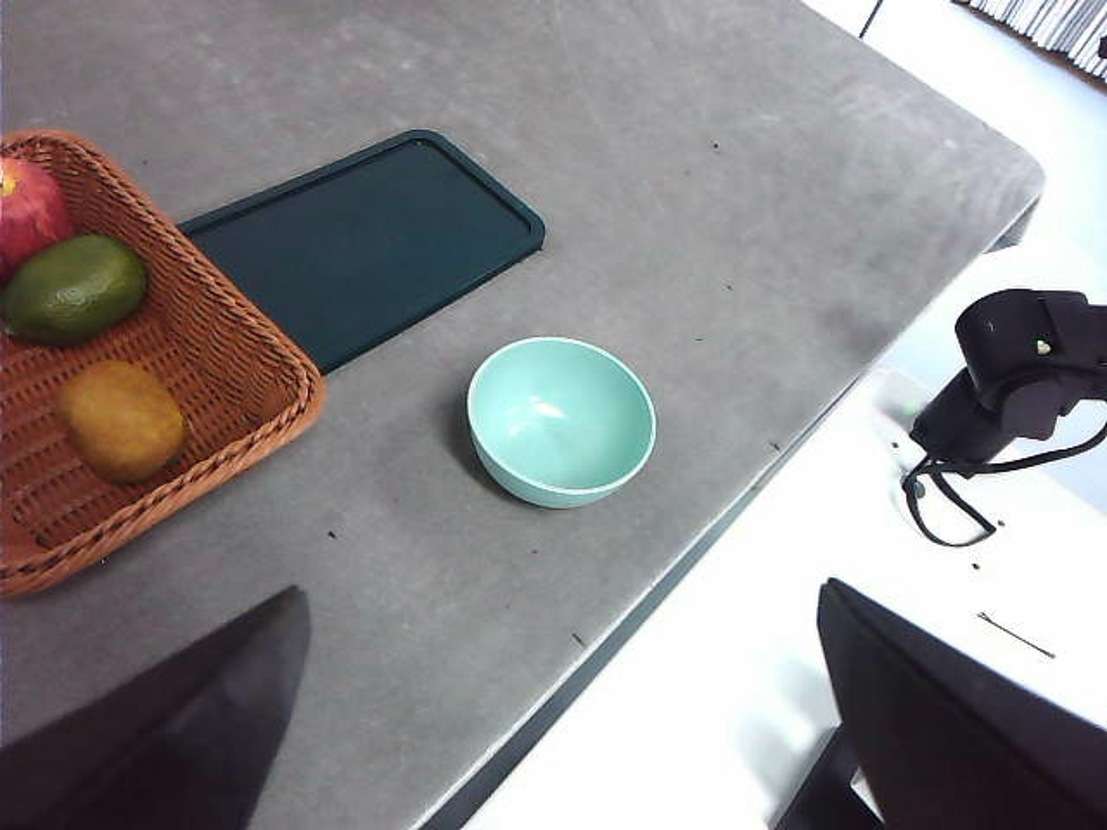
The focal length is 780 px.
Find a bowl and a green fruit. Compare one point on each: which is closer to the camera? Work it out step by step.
Bowl: pixel (563, 422), depth ~ 54.7 cm
Green fruit: pixel (78, 286), depth ~ 46.1 cm
Depths: 46.1 < 54.7
Closer to the camera: green fruit
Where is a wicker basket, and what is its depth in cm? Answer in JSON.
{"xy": [248, 389], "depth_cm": 48.0}
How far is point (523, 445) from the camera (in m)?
0.53
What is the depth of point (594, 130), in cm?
76.6
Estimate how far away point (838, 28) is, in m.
1.01
